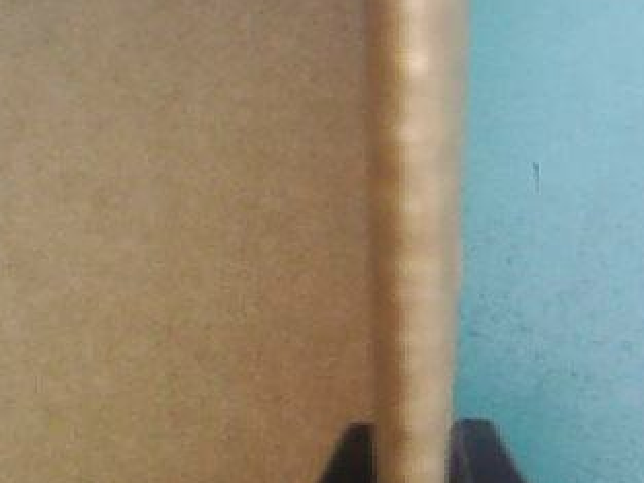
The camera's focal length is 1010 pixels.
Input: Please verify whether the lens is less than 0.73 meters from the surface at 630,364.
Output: Yes.
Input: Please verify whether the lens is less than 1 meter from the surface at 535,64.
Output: Yes.
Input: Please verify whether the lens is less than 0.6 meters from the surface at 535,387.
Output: Yes.
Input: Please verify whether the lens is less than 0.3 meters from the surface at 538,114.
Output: No.
